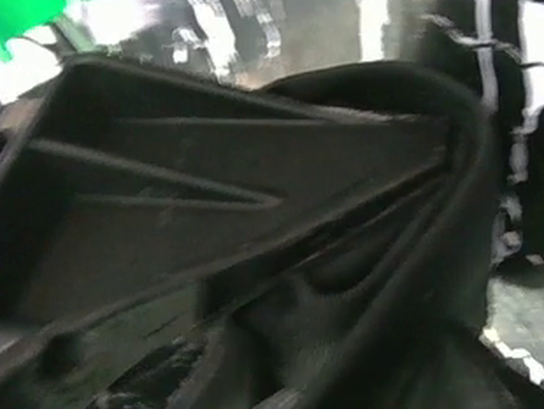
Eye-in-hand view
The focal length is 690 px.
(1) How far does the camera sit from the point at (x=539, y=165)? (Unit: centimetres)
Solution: 12.1 cm
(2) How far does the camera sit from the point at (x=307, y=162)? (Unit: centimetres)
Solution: 13.4 cm
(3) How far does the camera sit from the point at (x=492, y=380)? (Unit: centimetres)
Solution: 9.8 cm
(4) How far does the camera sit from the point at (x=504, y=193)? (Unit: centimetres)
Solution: 13.7 cm
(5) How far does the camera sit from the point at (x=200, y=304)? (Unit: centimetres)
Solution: 12.3 cm
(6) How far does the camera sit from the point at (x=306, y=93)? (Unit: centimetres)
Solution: 14.8 cm
